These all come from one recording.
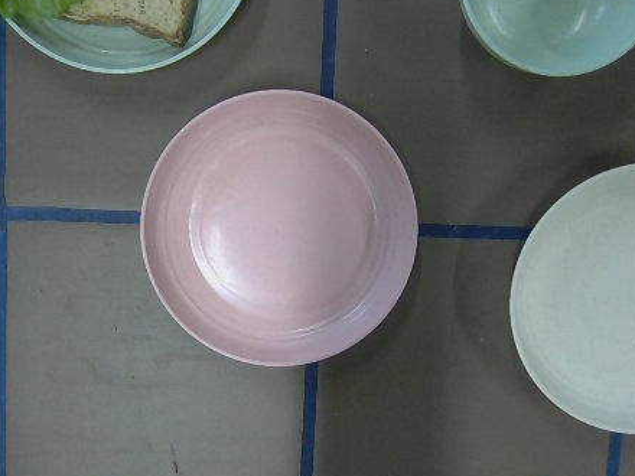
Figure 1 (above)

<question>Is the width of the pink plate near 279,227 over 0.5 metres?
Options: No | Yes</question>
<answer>No</answer>
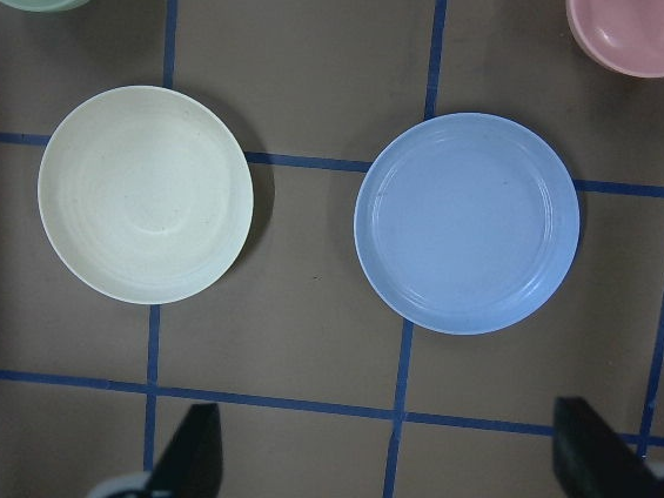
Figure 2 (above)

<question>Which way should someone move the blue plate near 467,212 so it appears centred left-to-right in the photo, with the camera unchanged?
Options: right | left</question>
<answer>left</answer>
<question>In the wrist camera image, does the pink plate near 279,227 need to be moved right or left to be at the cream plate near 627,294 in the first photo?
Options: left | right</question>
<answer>right</answer>
